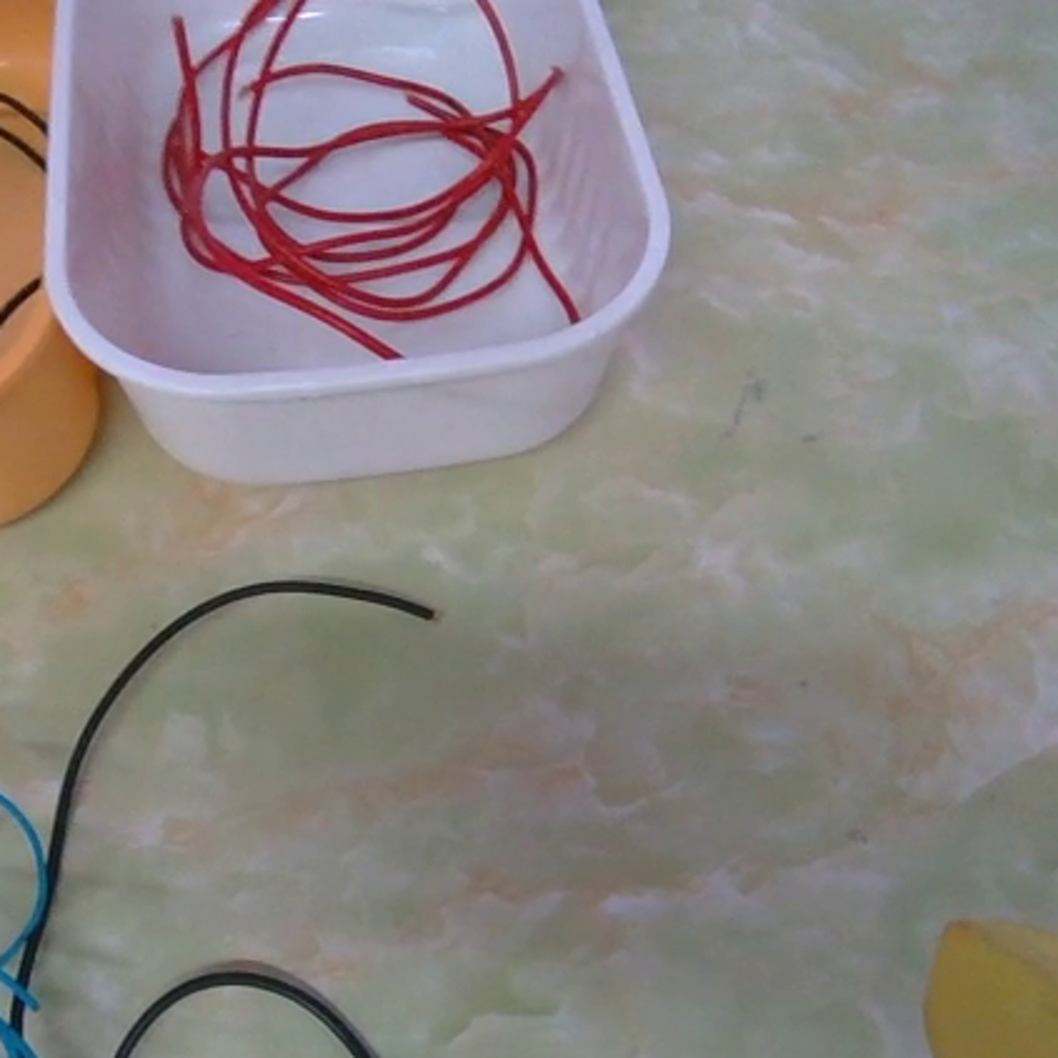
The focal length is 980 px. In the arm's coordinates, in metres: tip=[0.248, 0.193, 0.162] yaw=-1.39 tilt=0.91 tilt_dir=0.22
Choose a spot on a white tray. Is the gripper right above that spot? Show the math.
White tray: at (343, 416)
Where the gripper would land: (480, 1055)
Gap right in the image ≈ -0.027 m
Gap up in the image ≈ 0.147 m
Image right, in the arm's axes = (cos(yaw), sin(yaw)) = (cos(-1.39), sin(-1.39)) = (0.180, -0.984)
Image up, in the arm's axes = (-sin(yaw), cos(yaw)) = (0.984, 0.180)
Move = gap right * image right + gap up * image up = -0.027 * (0.180, -0.984) + 0.147 * (0.984, 0.180) = (0.140, 0.053) m
New position = tip + move = (0.248, 0.193) + (0.140, 0.053) = (0.388, 0.246) m
Length of the move = sqrt(0.140^2 + 0.053^2) = 0.150 m
Lined up (within 0.02 m)? 0.150 >= 0.02, so no
